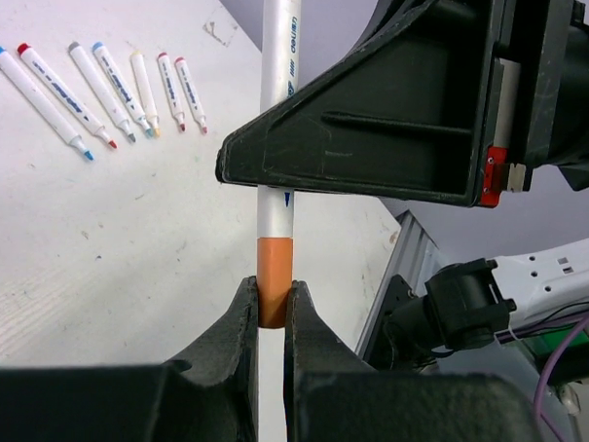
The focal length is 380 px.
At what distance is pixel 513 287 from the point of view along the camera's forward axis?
0.380 meters

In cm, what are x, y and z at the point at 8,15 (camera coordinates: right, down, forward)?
(-25.3, -18.2, 34.2)

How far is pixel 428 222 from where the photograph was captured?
2.363ft

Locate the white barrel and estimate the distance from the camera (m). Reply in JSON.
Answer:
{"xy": [279, 47], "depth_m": 0.129}

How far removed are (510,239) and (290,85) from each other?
677 millimetres

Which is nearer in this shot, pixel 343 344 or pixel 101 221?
pixel 343 344

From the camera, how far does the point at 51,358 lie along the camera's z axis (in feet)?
0.783

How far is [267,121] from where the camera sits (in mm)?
117

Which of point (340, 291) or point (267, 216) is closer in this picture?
point (267, 216)

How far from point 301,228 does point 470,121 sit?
366 millimetres

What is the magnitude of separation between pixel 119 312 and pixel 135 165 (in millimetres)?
142

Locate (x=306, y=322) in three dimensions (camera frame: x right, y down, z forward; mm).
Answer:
(3, 27, 99)

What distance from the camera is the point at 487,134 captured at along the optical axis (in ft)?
0.385

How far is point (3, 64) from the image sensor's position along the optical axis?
0.309m

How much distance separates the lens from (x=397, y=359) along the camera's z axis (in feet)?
1.469

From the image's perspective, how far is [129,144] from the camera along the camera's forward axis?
14.28 inches

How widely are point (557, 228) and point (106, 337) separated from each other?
694 millimetres

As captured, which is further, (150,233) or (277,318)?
(150,233)
